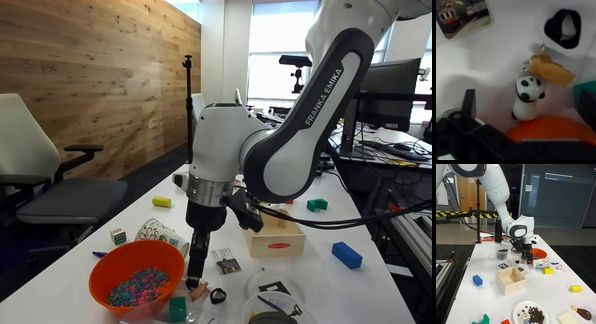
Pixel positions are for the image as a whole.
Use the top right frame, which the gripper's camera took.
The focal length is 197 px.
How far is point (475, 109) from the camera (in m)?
0.149
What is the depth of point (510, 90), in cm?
19.6
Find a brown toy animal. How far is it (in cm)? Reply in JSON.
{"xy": [552, 72], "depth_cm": 17.0}
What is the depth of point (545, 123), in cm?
19.9
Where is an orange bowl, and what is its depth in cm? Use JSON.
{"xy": [552, 127], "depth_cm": 19.1}
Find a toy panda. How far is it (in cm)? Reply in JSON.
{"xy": [526, 108], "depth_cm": 18.7}
